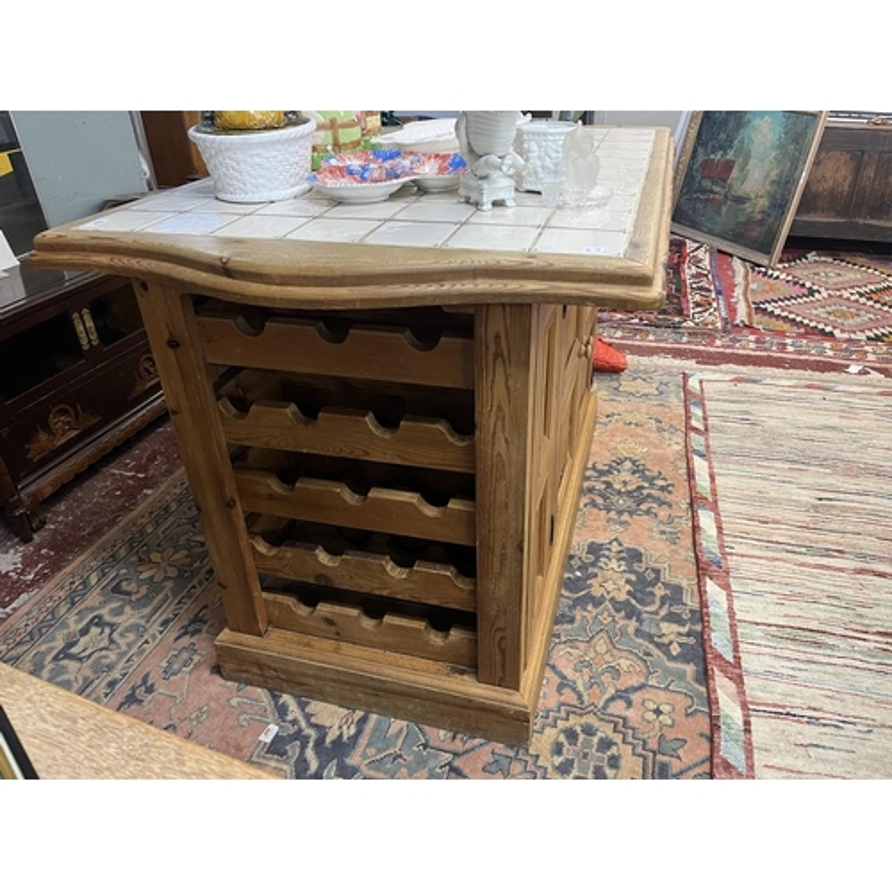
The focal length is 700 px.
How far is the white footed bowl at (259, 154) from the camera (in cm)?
113.6
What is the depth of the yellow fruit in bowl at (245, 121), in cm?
109.5
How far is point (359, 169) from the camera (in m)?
1.194
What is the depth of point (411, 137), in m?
1.435
